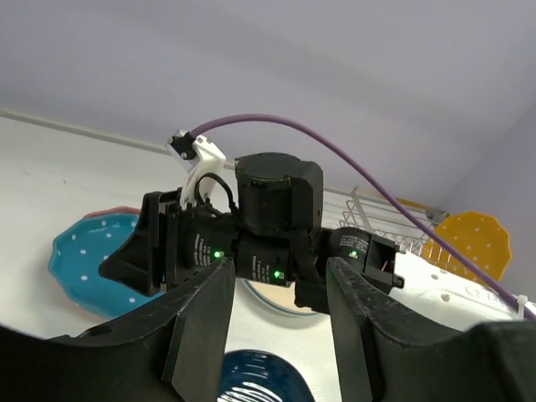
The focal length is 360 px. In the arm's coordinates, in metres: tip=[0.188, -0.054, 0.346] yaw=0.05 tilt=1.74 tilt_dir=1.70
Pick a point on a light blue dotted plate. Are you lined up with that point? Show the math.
Light blue dotted plate: pixel (80, 248)
Spot straight below the gripper: below the picture
Gap right in the picture ≈ -0.153 m
Gap up in the picture ≈ 0.223 m
Picture right, in the arm's axes = (cos(yaw), sin(yaw)) = (cos(0.05), sin(0.05)) = (0.999, 0.050)
Picture up, in the arm's axes = (-sin(yaw), cos(yaw)) = (-0.050, 0.999)
Move = gap right × picture right + gap up × picture up = -0.153 × (0.999, 0.050) + 0.223 × (-0.050, 0.999) = (-0.164, 0.215) m
Target = tip + move = (0.188, -0.054) + (-0.164, 0.215) = (0.024, 0.161) m
Distance to move = √((-0.164)² + 0.215²) = 0.270 m
Lined up (within 0.02 m)? 0.270 ≥ 0.02, so no
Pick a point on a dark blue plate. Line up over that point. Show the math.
Dark blue plate: pixel (265, 401)
Spot straight below the gripper: below the picture
Gap right in the picture ≈ 0.114 m
Gap up in the picture ≈ 0.085 m
Picture right, in the arm's axes = (cos(yaw), sin(yaw)) = (cos(0.05), sin(0.05)) = (0.999, 0.050)
Picture up, in the arm's axes = (-sin(yaw), cos(yaw)) = (-0.050, 0.999)
Move = gap right × picture right + gap up × picture up = 0.114 × (0.999, 0.050) + 0.085 × (-0.050, 0.999) = (0.110, 0.091) m
Target = tip + move = (0.188, -0.054) + (0.110, 0.091) = (0.298, 0.037) m
Distance to move = √(0.110² + 0.091²) = 0.143 m
Lined up before the move (within 0.02 m)? 0.143 ≥ 0.02, so no
